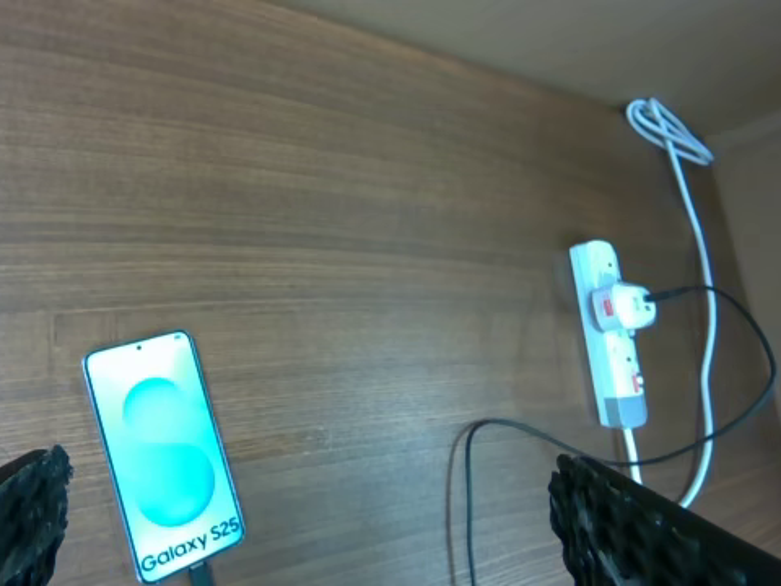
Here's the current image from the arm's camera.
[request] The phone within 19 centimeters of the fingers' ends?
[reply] no
